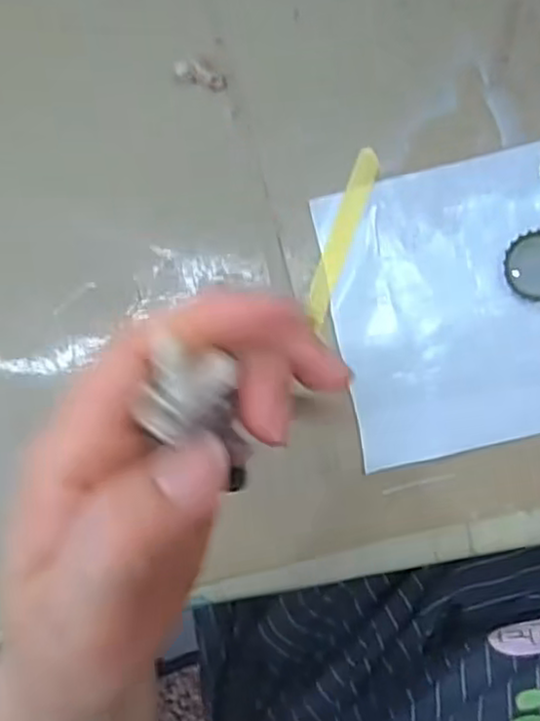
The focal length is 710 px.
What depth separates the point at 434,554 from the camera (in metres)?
0.304

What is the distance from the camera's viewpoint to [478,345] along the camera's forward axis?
0.973ft

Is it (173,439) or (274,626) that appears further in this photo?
(274,626)

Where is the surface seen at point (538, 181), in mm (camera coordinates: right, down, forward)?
(113, -74, 286)

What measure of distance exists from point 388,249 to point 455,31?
0.308 feet

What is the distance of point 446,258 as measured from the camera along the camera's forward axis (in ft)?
0.972

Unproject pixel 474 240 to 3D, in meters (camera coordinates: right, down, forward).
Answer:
(0.088, -0.050, 0.293)

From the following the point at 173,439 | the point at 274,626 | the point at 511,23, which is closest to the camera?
the point at 173,439

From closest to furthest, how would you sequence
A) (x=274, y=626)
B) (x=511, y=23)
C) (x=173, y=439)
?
1. (x=173, y=439)
2. (x=511, y=23)
3. (x=274, y=626)

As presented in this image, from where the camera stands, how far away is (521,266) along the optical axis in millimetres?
287

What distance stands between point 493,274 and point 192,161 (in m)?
0.139

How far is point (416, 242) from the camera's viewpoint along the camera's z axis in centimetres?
30.0

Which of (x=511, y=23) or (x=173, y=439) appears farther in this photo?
(x=511, y=23)

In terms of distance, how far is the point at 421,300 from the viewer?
30.0cm

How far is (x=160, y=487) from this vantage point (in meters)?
0.174

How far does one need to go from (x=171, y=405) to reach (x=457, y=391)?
0.527 feet

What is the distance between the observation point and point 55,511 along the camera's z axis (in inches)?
7.17

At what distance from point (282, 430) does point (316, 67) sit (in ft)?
0.607

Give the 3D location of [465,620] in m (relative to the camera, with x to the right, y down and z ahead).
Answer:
(0.111, 0.146, 0.375)

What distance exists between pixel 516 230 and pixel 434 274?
1.51 inches

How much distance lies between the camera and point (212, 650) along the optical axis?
468 millimetres

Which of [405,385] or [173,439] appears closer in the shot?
[173,439]

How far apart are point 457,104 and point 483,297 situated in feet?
0.268
